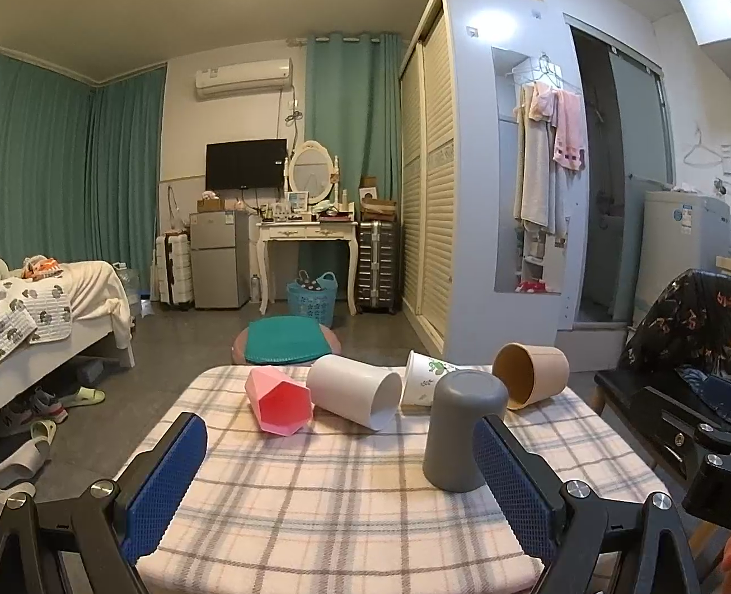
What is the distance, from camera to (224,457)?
0.316 m

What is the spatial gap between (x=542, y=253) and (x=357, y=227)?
1.446 metres

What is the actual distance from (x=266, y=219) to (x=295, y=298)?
33.01 inches

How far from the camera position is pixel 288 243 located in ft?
9.208

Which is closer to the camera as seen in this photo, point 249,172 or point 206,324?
point 206,324

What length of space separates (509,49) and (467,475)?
5.957ft

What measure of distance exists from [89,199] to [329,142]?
8.664ft

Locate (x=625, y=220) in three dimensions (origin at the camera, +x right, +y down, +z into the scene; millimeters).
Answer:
(1501, -467, 1532)

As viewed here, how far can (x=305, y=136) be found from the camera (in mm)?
2747

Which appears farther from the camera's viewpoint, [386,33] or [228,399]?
[386,33]

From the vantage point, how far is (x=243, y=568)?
185 mm

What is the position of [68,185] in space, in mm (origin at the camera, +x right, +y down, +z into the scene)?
(-2940, -1212, 2374)

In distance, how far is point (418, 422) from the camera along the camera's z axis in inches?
15.90

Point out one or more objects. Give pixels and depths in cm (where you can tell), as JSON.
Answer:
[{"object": "checked tablecloth", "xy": [340, 497], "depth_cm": 27.4}, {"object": "pink faceted cup", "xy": [276, 401], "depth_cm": 35.5}, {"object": "white leaf-print cup", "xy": [420, 379], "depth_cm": 41.1}, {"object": "tan cup", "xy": [531, 375]}, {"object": "round stool", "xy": [287, 338], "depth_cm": 80.0}, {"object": "grey cup", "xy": [459, 431], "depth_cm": 27.2}]

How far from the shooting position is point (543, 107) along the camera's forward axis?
1234mm

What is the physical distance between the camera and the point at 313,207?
2717mm

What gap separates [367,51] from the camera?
2.565 m
